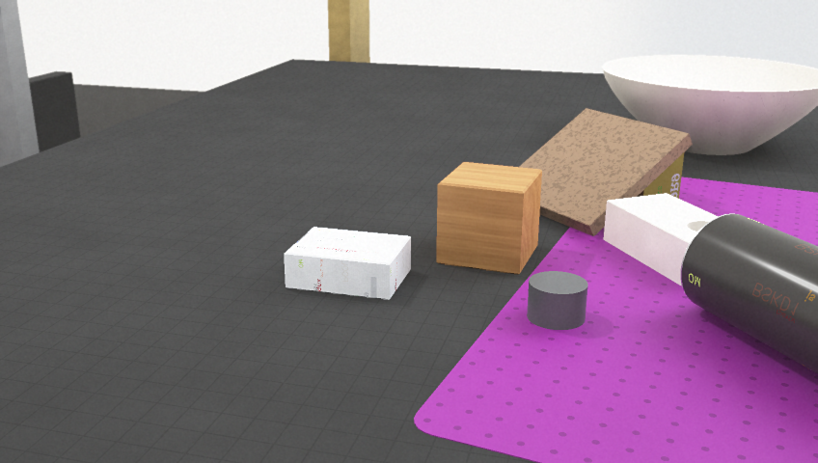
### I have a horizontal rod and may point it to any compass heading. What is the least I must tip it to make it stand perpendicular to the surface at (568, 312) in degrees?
0

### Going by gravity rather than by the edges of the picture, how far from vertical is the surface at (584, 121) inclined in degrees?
60

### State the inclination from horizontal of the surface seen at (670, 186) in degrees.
90

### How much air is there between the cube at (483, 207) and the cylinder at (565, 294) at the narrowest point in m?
0.044

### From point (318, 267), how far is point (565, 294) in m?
0.137

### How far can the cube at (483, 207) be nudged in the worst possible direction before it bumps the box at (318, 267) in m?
0.019

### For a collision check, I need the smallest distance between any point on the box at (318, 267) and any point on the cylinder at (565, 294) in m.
0.075

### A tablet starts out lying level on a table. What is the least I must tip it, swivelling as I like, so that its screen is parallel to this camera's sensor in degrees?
70

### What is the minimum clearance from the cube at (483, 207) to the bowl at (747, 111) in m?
0.238

